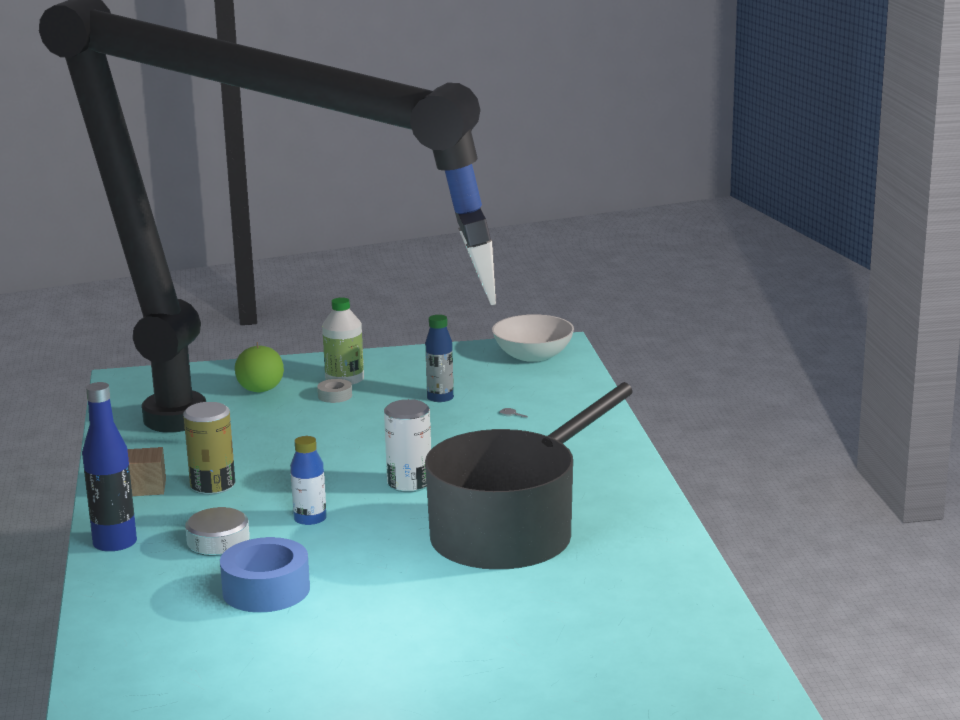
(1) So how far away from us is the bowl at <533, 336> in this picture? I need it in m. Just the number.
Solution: 3.00
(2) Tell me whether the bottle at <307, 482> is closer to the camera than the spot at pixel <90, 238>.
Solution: yes
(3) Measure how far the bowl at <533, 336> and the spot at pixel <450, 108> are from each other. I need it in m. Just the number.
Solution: 0.74
